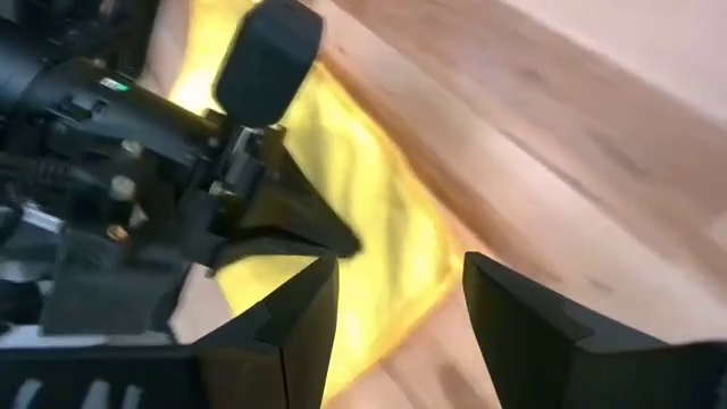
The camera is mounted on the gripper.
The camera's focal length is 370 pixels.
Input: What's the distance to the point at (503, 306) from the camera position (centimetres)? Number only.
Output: 8.0
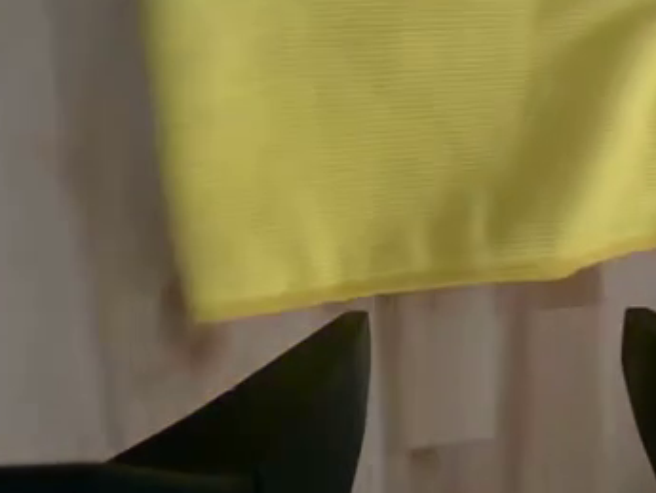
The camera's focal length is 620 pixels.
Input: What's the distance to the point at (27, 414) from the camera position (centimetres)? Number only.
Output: 22.9
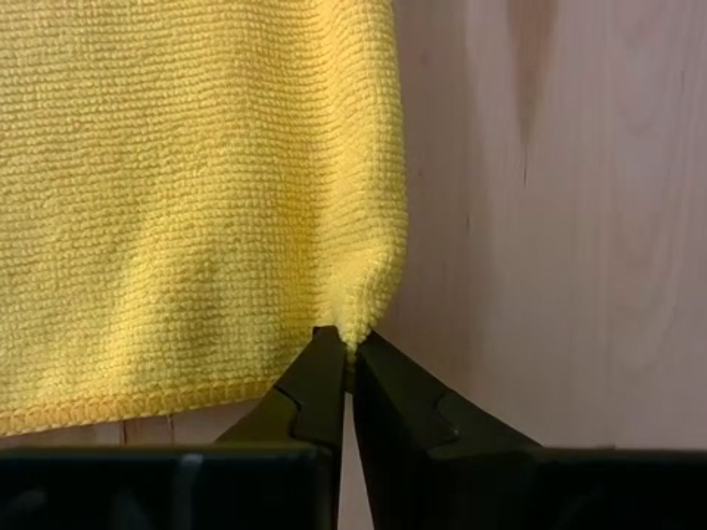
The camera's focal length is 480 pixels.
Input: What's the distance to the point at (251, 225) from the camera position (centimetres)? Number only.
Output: 10.6
